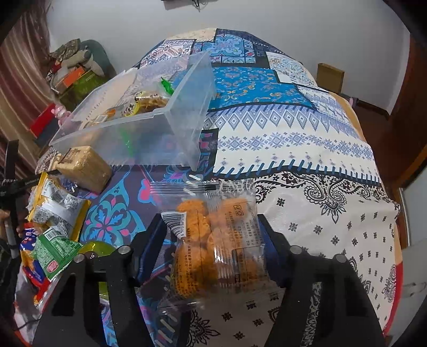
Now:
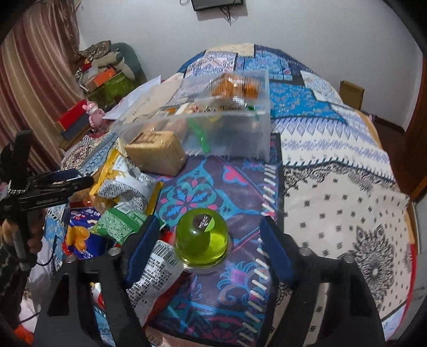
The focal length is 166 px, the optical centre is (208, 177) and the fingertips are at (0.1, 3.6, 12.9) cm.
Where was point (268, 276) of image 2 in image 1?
[177, 318]
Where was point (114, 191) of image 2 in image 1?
[43, 217]
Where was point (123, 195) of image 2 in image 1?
[51, 220]
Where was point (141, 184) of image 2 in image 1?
[62, 209]
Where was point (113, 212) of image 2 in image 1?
[41, 239]
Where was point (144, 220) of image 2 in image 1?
[63, 247]
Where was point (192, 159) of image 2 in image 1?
[118, 171]
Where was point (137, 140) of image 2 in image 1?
[64, 159]
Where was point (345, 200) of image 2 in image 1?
[293, 231]
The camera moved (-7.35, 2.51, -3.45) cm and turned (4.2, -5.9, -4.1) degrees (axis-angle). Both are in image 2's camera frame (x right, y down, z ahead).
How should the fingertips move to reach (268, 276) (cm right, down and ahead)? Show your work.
In image 1: (177, 318)
Lens distortion: too large to triangulate
Depth by eye: about 11.6 cm
Right of the camera: about 5.1 cm
Down from the camera: about 8.4 cm
From the fingertips = (right, down, depth) - fingertips = (5.1, 8.4, 11.6) - (0.1, 3.6, 12.9) = (5.0, 4.8, -1.3) cm
If I closed now, would that point be between the fingertips? no
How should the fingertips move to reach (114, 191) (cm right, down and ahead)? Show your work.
In image 1: (43, 217)
Lens distortion: too large to triangulate
Depth by eye: about 15.9 cm
Right of the camera: about -10.3 cm
Down from the camera: about 1.6 cm
From the fingertips = (right, down, depth) - fingertips = (-10.3, 1.6, 15.9) - (0.1, 3.6, 12.9) = (-10.4, -2.0, 3.0) cm
If I closed now, would that point be between the fingertips? no
